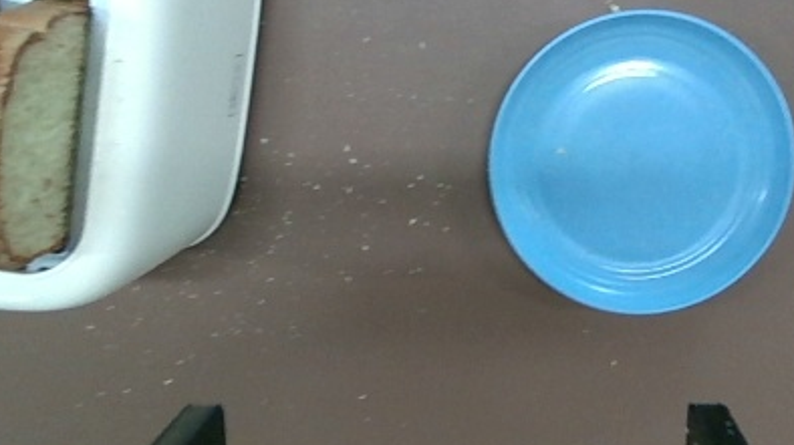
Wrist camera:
the blue plate at [643, 162] relative to the jaws, all three axes please
Tell me briefly.
Estimate: 9.9 cm to the right, 0.7 cm up and 35.8 cm forward.
Up or down, going by the wrist camera, to point the end effector at the white toaster at [168, 55]? Tell me briefly.
It has to go up to point at the white toaster at [168, 55].
Distance from the jaw tips to the white toaster at [168, 55] along the approach axis? Tell me briefly.
That'd be 20.5 cm.
right of the claw: the white toaster at [168, 55]?
no
